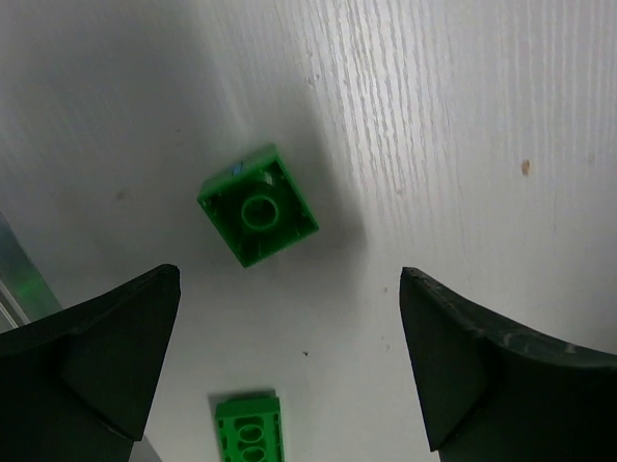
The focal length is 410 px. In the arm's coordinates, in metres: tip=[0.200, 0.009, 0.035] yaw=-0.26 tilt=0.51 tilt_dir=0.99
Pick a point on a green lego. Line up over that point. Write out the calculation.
Green lego: at (248, 422)
Spot straight below the gripper: (278, 245)
Gap right in the image ≈ -0.018 m
Gap up in the image ≈ -0.094 m
Image right, in the arm's axes = (cos(yaw), sin(yaw)) = (cos(-0.26), sin(-0.26)) = (0.966, -0.257)
Image up, in the arm's axes = (-sin(yaw), cos(yaw)) = (0.257, 0.966)
Move = gap right * image right + gap up * image up = -0.018 * (0.966, -0.257) + (-0.094) * (0.257, 0.966) = (-0.042, -0.086) m
Goal = tip + move = (0.200, 0.009) + (-0.042, -0.086) = (0.158, -0.077) m
Distance to move = sqrt((-0.042)^2 + (-0.086)^2) = 0.096 m
Lined up before the move (within 0.02 m)? 0.096 >= 0.02, so no
